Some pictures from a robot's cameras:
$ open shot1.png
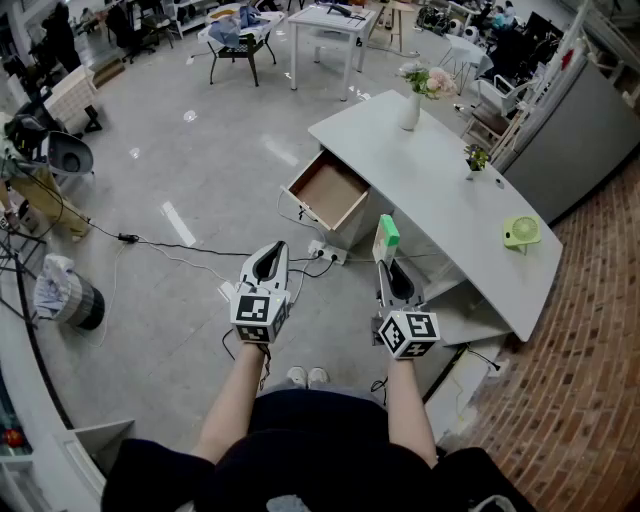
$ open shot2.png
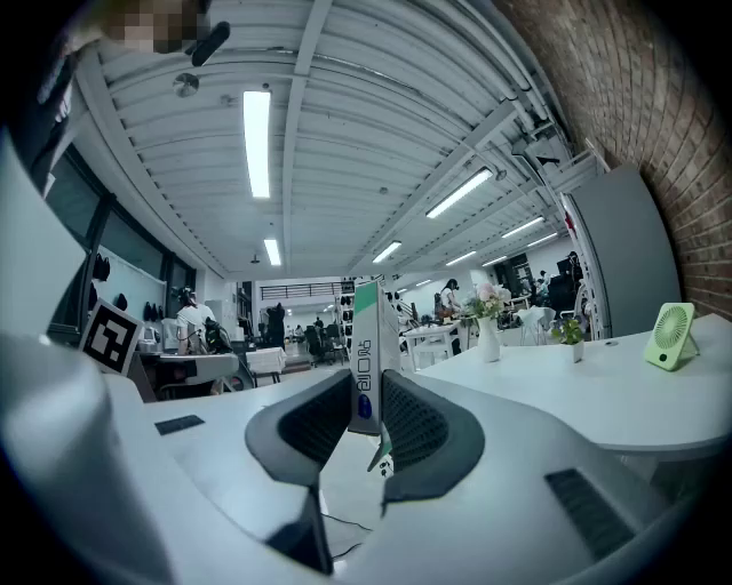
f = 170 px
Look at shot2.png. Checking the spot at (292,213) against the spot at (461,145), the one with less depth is the spot at (461,145).
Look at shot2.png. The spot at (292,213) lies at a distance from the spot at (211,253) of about 2.44 m.
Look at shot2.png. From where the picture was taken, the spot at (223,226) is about 2.47 m away.
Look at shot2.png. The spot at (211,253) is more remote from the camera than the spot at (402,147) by 1.39 m.
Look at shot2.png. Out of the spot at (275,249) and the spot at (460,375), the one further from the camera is the spot at (275,249).
